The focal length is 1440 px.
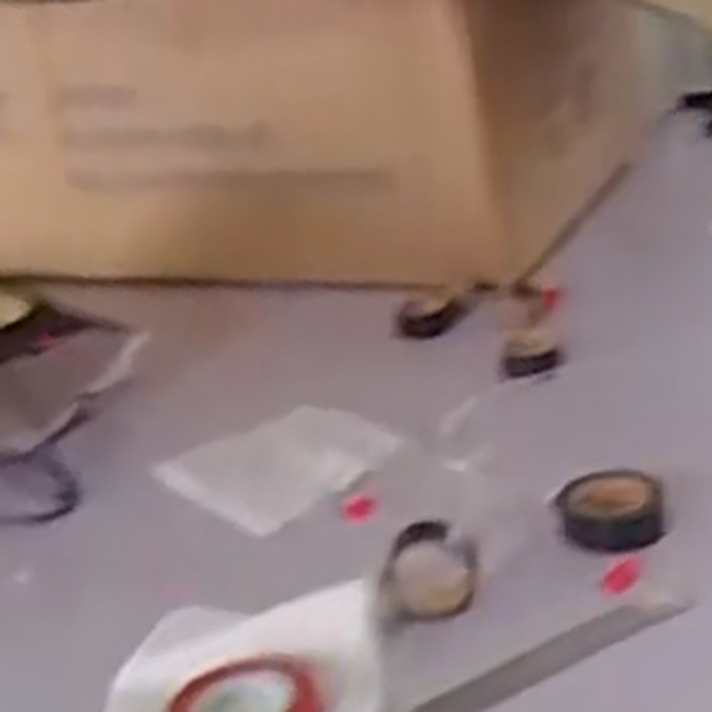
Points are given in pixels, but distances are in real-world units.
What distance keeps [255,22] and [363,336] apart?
10.15 inches

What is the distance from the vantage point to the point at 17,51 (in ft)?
3.60

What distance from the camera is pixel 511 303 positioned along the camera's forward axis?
922 mm

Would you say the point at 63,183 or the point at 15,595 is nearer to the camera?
the point at 15,595

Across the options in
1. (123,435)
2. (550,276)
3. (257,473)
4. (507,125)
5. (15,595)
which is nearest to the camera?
(15,595)

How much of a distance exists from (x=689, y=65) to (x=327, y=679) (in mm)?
951

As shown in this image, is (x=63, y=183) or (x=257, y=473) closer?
(x=257, y=473)

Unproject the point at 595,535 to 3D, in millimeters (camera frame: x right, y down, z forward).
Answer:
(111, 84, 661)

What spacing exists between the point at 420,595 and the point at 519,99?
52.6cm

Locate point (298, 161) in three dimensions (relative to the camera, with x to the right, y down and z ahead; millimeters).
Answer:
(-42, -144, 1071)

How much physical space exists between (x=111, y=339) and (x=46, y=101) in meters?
0.28

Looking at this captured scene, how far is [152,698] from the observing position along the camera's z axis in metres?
0.59

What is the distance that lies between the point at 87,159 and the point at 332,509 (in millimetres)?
518

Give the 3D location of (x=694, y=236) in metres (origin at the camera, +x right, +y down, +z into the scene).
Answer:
(0.244, -0.087, 1.023)

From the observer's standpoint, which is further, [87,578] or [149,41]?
[149,41]

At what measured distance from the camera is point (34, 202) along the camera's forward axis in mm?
1262

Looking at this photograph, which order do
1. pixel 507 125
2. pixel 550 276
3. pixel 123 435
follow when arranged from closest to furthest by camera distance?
pixel 123 435
pixel 550 276
pixel 507 125

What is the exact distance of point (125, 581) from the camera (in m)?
0.70

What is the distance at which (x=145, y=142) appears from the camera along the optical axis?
3.741ft

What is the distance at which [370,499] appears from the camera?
29.14 inches

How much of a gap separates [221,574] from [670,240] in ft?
1.56

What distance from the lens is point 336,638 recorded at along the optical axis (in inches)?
23.82

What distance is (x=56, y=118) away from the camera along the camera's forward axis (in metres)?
1.14
